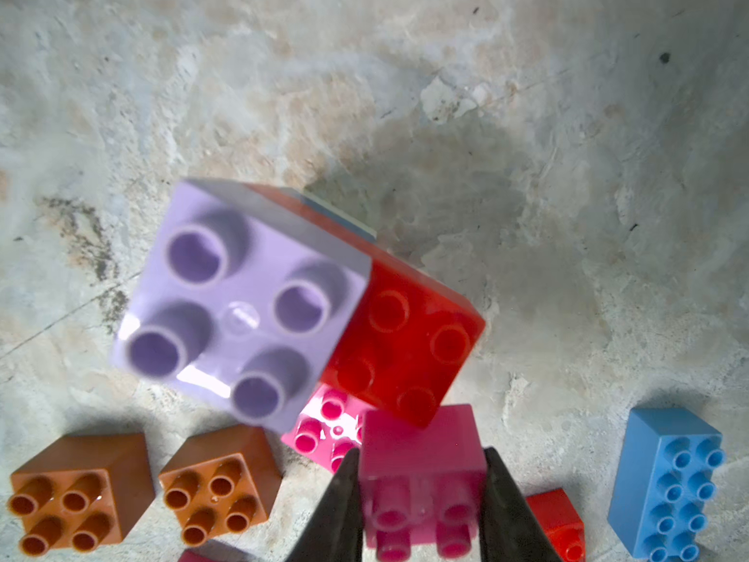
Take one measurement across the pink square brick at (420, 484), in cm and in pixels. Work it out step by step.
Actual span ≈ 3.0 cm
Endpoints: (361, 488), (484, 480)
Apparent span = √((484 - 361)² + (488 - 480)²) = 123 px
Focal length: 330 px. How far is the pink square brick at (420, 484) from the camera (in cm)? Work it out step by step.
Distance from the camera = focal length × actual span / apparent span = 330 × 3.0 / 123 = 8.0 cm
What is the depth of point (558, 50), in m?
0.120
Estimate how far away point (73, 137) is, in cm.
10.9
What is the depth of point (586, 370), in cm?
15.1
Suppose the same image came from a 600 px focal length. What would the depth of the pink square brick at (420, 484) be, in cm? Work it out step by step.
Distance from the camera = focal length × actual span / apparent span = 600 × 3.0 / 123 = 14.6 cm
